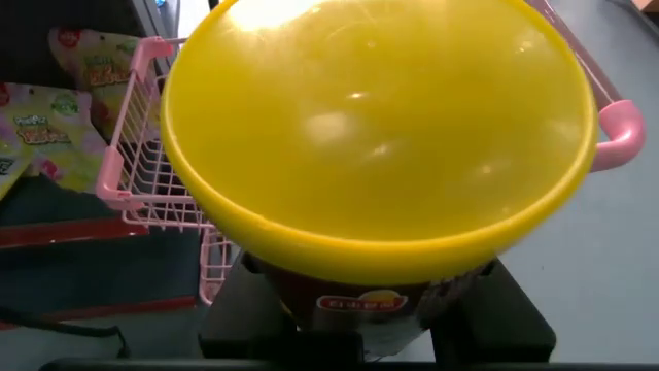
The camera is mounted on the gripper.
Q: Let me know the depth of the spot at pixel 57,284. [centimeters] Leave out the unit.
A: 91.9
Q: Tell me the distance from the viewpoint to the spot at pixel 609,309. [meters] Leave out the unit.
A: 1.175
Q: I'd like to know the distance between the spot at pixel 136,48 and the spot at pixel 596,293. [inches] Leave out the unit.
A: 60.0
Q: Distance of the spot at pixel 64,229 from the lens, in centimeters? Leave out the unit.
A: 61.1
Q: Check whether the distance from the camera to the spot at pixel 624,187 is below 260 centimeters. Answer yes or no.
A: yes
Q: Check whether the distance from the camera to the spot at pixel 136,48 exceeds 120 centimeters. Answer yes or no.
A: no
